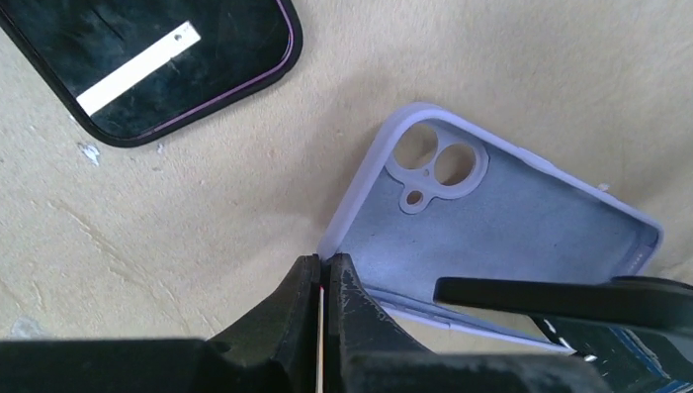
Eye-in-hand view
Query: Range to pixel 98,212?
Result: 154 millimetres
Query: Range to the lilac phone case at 507,237?
Result: 179 millimetres
Query: Range to pixel 11,309?
Result: 165 millimetres
